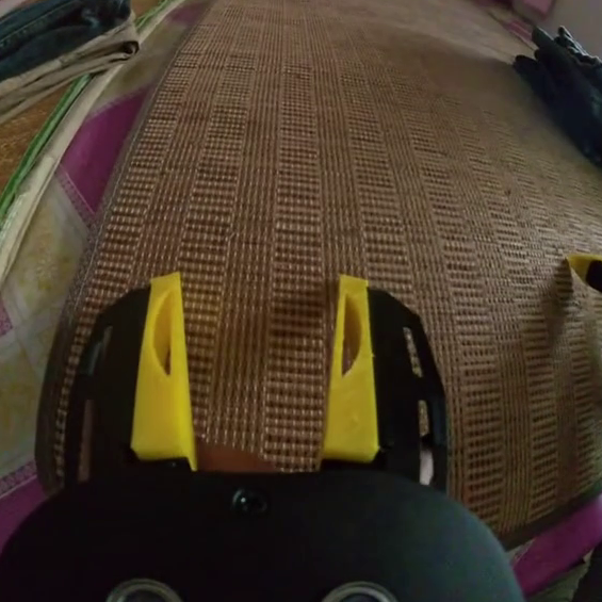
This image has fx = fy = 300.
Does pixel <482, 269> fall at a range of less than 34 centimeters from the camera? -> Yes.
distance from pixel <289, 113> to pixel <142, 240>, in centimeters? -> 21
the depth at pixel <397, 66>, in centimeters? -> 38
